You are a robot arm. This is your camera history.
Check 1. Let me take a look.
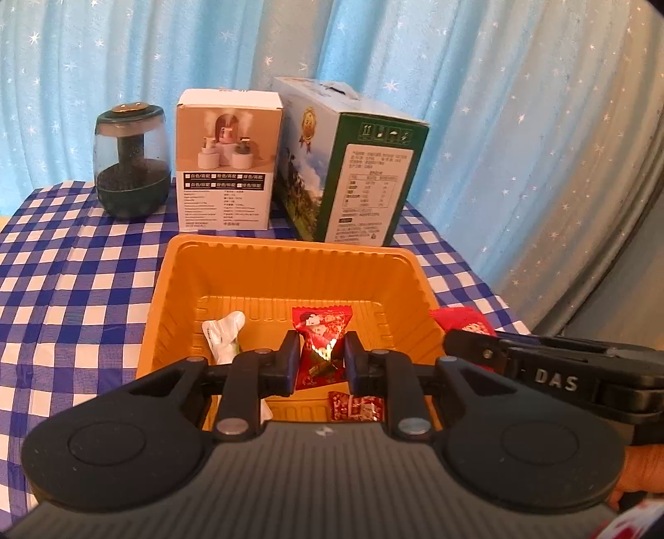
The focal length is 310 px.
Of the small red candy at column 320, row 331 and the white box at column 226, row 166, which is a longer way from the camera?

the white box

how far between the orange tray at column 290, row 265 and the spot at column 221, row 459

roughly 11.2 inches

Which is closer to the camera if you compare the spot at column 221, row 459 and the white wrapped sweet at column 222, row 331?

the spot at column 221, row 459

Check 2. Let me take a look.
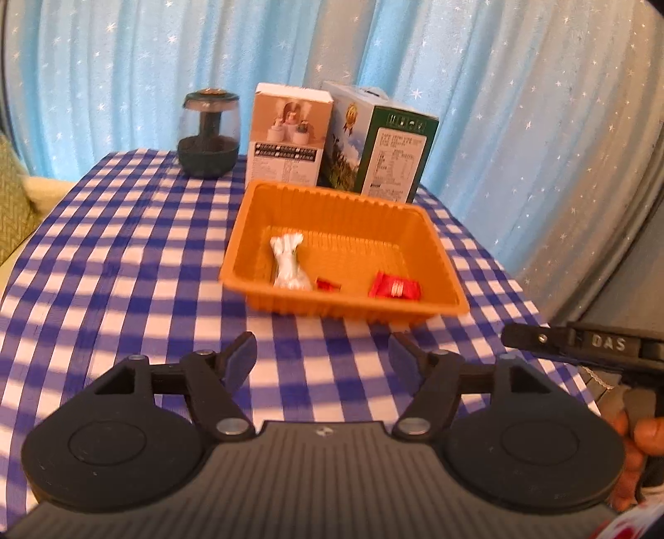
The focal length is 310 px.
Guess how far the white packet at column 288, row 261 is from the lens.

roughly 14.9 inches

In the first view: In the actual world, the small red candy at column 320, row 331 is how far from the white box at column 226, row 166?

roughly 12.0 inches

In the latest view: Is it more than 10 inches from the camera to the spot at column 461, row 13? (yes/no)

yes

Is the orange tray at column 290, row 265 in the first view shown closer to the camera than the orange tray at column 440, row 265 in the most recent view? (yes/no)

yes

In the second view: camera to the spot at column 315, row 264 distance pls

roughly 16.6 inches

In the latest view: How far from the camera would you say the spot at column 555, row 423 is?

roughly 1.9 inches

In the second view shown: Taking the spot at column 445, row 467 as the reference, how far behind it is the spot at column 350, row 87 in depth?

roughly 20.2 inches

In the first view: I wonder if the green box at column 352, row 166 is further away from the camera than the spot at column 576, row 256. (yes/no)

no

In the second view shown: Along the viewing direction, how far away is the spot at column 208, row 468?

roughly 1.8 inches

